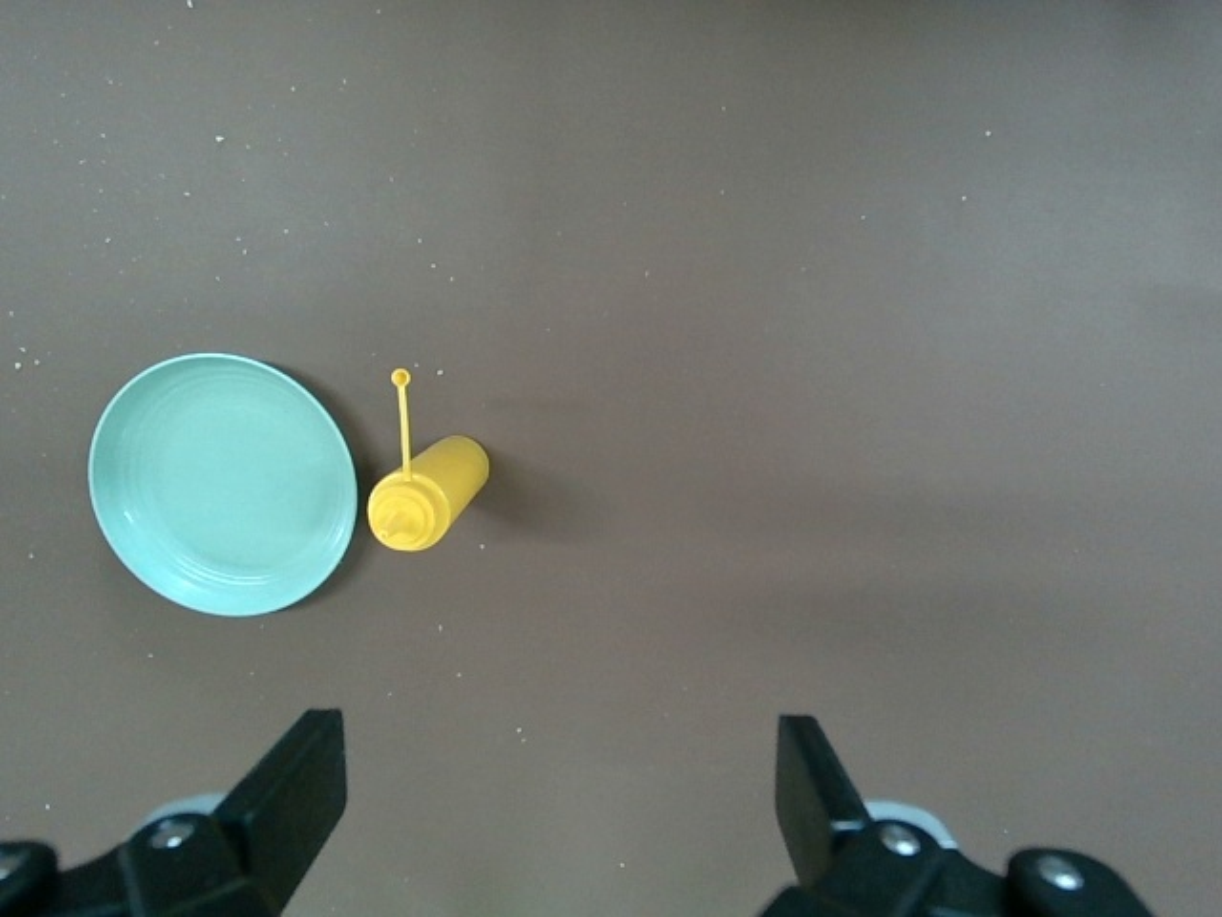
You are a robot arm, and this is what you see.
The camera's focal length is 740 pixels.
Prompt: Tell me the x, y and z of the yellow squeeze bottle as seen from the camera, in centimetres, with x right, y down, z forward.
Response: (-11.2, 2.2, 41.6)

